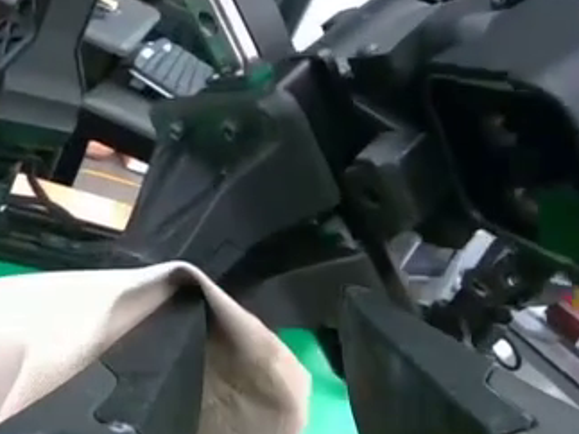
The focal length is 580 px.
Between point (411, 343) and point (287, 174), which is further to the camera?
point (287, 174)

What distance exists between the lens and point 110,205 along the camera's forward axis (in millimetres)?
600

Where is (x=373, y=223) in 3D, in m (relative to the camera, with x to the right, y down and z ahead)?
(0.019, 0.001, 0.139)

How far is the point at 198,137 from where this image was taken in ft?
0.47

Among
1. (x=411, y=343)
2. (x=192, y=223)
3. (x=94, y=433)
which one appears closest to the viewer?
(x=94, y=433)

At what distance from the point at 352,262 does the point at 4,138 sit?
33.3 cm

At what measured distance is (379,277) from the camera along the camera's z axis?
14.8cm

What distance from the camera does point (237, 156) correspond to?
0.452ft

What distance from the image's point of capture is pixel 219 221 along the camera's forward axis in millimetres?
134

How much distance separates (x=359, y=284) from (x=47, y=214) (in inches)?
15.99

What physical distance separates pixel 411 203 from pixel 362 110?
0.077 ft

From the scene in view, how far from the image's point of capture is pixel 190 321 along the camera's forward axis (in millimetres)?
85

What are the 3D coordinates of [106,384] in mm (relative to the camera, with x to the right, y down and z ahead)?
(-21, 19, 65)

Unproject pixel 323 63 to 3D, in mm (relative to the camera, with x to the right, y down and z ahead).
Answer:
(7, -34, 133)

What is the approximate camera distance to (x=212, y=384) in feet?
0.34

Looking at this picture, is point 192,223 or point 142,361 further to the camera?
point 192,223

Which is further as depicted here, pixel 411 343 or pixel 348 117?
pixel 348 117

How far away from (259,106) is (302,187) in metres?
0.02

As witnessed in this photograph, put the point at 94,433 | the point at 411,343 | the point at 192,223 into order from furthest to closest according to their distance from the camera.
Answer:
the point at 192,223
the point at 411,343
the point at 94,433

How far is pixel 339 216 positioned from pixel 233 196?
0.03 metres

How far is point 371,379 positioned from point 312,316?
6.4 cm

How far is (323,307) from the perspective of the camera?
0.15 m

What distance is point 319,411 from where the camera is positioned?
493 mm
